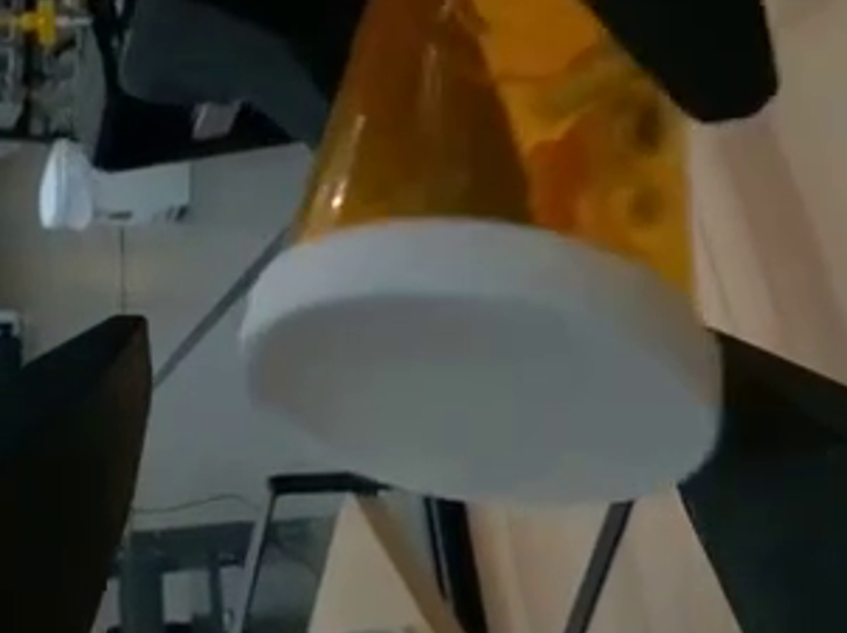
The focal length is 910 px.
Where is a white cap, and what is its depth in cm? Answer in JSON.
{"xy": [479, 355], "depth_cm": 8.1}
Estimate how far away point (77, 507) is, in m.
0.08
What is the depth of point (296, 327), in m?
0.08
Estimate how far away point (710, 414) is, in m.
0.09
